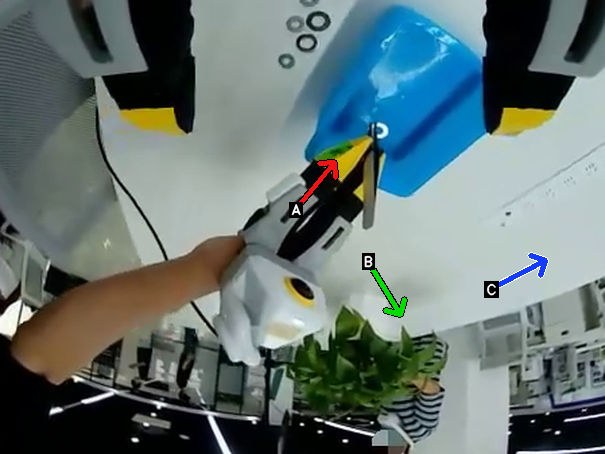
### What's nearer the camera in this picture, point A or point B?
point A

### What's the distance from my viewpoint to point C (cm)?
approximately 45.4 centimeters

